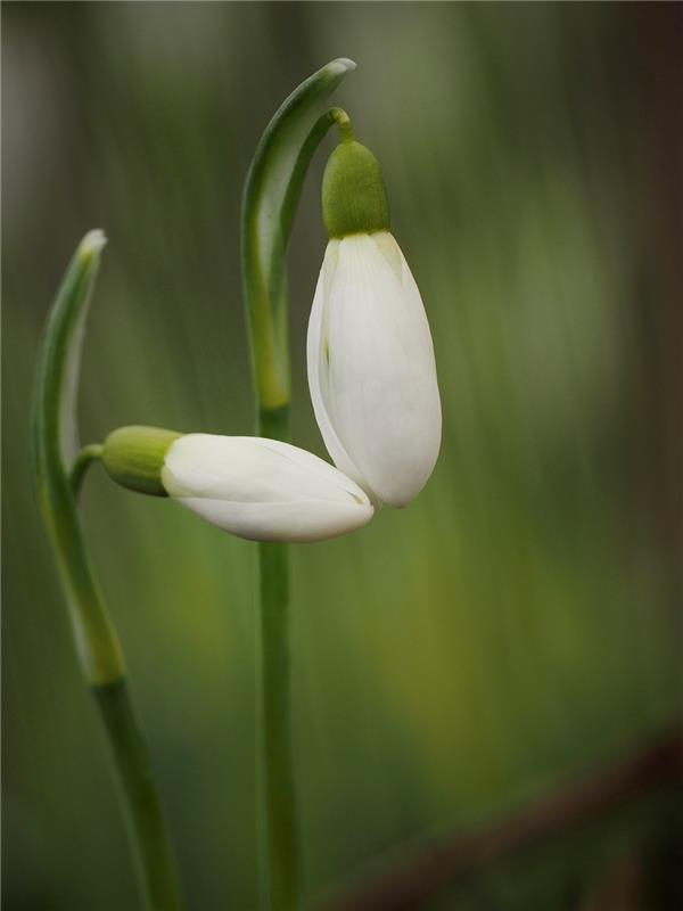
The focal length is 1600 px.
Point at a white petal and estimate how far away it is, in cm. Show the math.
Location: (375, 369)
Edge pixels: (359, 235), (391, 503)
Size in the image = √((391 − 359)² + (503 − 235)²) = 270 px
Physical size ≈ 1.9 cm
Distance = focal length × physical size / size in the image = 1600 × 1.9 / 270 = 11.3 cm
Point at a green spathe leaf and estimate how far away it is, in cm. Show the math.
Location: (63, 460)
Edge pixels: (83, 238), (90, 682)
Size in the image = √((90 − 83)² + (682 − 238)²) = 444 px
Physical size ≈ 3.5 cm
Distance = focal length × physical size / size in the image = 1600 × 3.5 / 444 = 12.6 cm
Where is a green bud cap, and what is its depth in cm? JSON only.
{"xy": [353, 193], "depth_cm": 11.3}
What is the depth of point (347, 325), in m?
0.111
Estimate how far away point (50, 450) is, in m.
0.127
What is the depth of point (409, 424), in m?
0.111
